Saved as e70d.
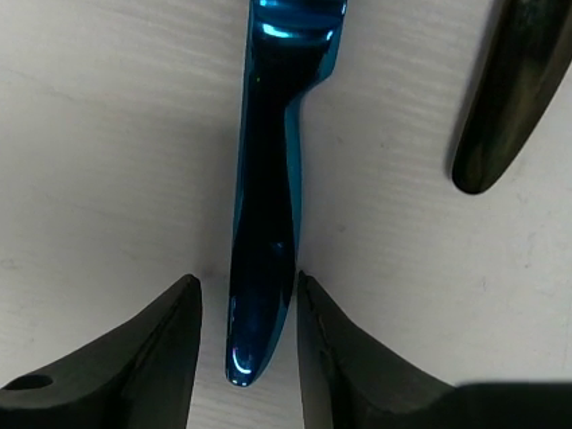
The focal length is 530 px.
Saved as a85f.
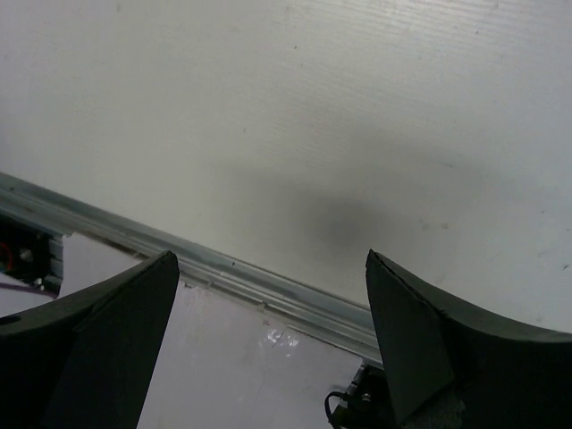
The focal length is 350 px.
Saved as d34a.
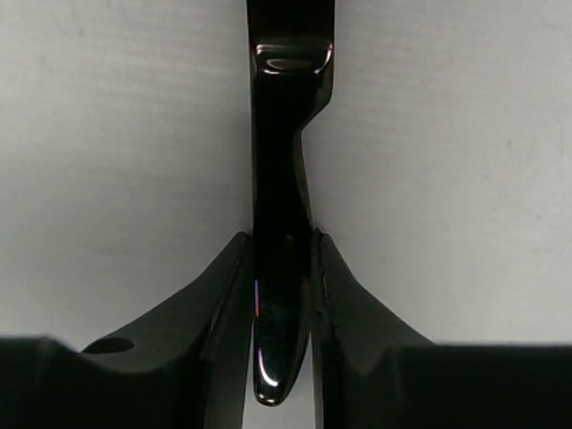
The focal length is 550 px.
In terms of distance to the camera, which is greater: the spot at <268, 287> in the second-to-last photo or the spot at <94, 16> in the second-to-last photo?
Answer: spot at <268, 287> in the second-to-last photo
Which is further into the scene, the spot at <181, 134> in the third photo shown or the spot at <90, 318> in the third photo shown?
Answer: spot at <90, 318> in the third photo shown
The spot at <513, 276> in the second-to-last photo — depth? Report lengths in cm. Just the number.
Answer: 29.7
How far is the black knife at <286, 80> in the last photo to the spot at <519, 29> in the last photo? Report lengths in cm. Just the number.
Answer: 5.5
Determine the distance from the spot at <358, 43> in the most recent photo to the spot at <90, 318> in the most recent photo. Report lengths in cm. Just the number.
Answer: 11.1
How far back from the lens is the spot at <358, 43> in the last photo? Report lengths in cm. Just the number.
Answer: 12.3
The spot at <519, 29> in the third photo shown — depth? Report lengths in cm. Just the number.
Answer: 12.0
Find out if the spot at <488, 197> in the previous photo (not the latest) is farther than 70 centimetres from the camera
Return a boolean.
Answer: false
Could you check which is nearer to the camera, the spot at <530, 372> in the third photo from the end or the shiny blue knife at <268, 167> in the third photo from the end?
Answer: shiny blue knife at <268, 167> in the third photo from the end
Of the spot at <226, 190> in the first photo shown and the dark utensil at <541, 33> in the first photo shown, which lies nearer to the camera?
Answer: dark utensil at <541, 33> in the first photo shown
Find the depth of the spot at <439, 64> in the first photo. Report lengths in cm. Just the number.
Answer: 11.3
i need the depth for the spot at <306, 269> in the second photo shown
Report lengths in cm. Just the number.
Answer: 35.0
